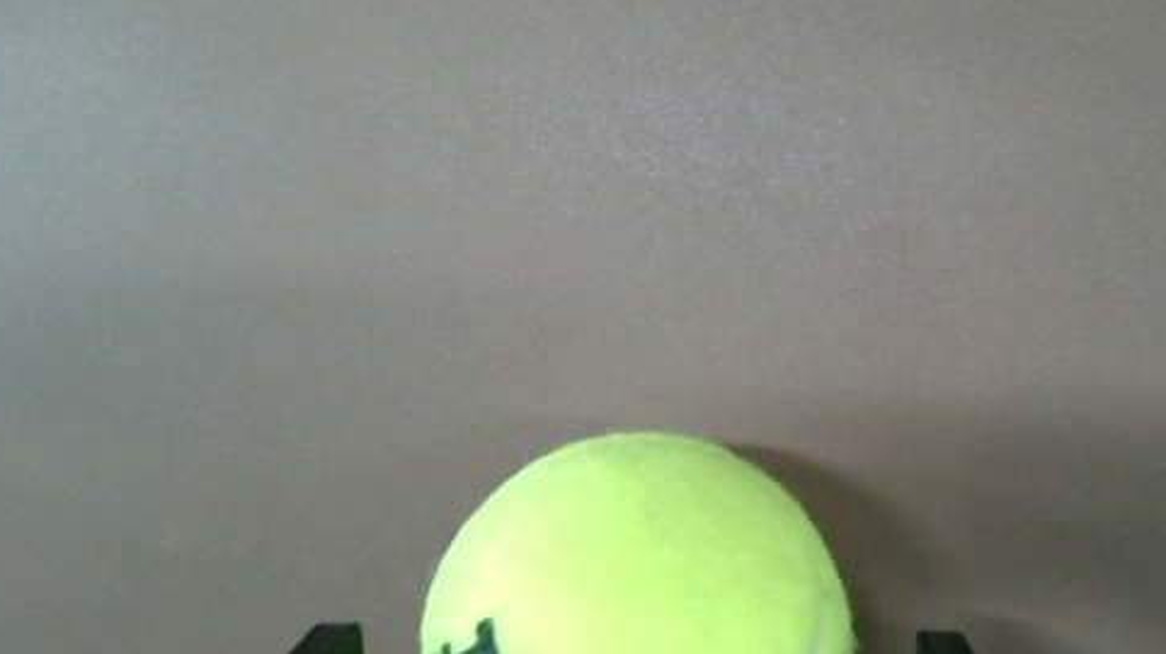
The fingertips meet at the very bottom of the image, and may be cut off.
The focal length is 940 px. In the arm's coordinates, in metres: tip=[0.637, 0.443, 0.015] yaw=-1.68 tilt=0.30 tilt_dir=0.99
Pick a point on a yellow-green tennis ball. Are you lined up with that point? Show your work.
Yellow-green tennis ball: pixel (641, 640)
Where the gripper would land: (647, 652)
Offset right in the picture ≈ 0.014 m
Offset up in the picture ≈ 0.017 m
Picture right, in the arm's axes = (cos(yaw), sin(yaw)) = (cos(-1.68), sin(-1.68)) = (-0.109, -0.994)
Picture up, in the arm's axes = (-sin(yaw), cos(yaw)) = (0.994, -0.109)
Move = offset right × picture right + offset up × picture up = 0.014 × (-0.109, -0.994) + 0.017 × (0.994, -0.109) = (0.015, -0.016) m
New position = tip + move = (0.637, 0.443) + (0.015, -0.016) = (0.652, 0.427) m
Length of the move = √(0.015² + (-0.016)²) = 0.022 m
Lined up (within 0.02 m)? 0.022 ≥ 0.02, so no
